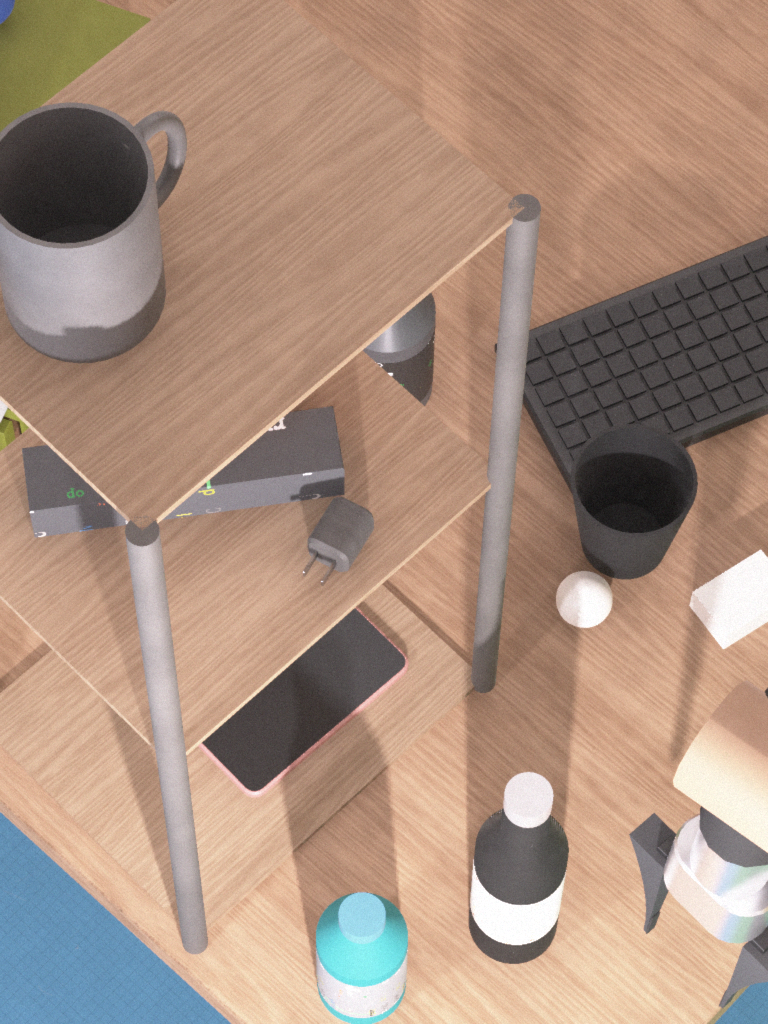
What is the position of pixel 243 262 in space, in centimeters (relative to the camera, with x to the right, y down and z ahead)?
(-7.4, -13.1, 174.1)

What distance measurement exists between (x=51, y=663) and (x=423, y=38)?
0.593 m

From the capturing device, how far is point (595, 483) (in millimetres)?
2341

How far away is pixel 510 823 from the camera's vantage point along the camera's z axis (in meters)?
2.048

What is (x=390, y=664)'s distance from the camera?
2.308 m

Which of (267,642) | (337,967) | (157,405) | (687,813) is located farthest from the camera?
(687,813)

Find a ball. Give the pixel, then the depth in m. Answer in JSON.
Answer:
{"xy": [584, 599], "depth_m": 2.305}

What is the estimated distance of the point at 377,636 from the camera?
7.603ft

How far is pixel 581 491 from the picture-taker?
232.2cm

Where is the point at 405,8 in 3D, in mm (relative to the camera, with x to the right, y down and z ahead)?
(17, -391, 2572)

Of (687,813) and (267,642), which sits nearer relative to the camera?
(267,642)

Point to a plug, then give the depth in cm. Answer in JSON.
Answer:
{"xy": [339, 536], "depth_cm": 198.6}

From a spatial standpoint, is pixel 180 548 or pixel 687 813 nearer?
pixel 180 548

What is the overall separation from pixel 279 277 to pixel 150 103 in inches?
5.10

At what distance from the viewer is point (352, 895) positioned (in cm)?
210.5

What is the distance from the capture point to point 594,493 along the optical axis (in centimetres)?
235.0

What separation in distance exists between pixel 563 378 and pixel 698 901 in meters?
0.535

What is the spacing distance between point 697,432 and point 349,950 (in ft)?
1.651

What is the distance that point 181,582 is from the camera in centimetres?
200.1
